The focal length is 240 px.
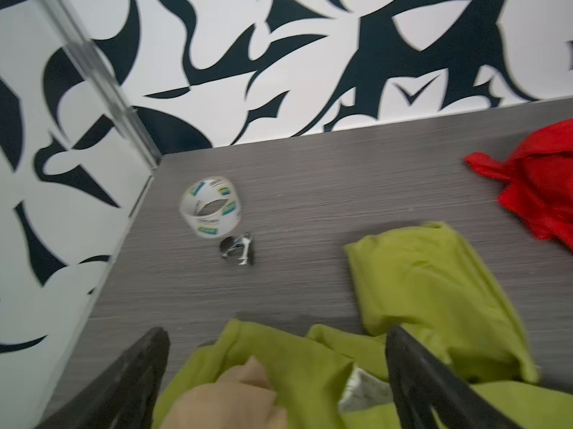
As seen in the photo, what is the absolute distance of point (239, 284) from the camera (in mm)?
327

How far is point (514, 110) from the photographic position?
1.539 ft

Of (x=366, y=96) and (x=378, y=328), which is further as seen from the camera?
(x=366, y=96)

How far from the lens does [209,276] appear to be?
0.340 m

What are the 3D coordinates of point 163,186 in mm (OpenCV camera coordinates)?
(-251, -54, 474)

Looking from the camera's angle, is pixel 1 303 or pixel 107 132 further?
pixel 107 132

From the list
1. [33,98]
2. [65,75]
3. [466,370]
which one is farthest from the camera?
[65,75]

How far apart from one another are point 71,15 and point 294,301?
553 millimetres

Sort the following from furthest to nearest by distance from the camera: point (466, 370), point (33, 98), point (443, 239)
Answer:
point (33, 98) > point (443, 239) > point (466, 370)

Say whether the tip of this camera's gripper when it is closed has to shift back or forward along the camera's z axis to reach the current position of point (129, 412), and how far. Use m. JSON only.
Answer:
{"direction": "back", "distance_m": 0.021}

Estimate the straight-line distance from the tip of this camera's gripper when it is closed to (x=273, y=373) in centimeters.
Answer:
16.2

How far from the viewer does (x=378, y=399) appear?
8.20 inches

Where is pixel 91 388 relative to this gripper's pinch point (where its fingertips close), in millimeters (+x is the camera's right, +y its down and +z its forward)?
(-44, -5, -35)

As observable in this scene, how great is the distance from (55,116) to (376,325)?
54.1cm

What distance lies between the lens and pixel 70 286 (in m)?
0.371

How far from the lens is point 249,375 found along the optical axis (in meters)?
0.189

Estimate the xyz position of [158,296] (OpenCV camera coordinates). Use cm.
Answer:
(-18.1, 10.8, 33.1)

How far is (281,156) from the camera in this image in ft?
1.577

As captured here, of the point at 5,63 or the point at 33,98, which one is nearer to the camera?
the point at 5,63

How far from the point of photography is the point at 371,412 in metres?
0.188

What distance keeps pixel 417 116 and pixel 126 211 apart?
65.8 centimetres

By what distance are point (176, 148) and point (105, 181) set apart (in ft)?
0.565

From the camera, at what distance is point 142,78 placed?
451 millimetres

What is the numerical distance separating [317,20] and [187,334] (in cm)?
49.5

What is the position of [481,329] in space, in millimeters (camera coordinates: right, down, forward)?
(174, 96, 229)

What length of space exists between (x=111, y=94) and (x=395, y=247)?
56.3 cm

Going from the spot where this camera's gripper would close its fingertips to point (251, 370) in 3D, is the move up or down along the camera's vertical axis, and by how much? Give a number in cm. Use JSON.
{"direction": "down", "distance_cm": 6.8}
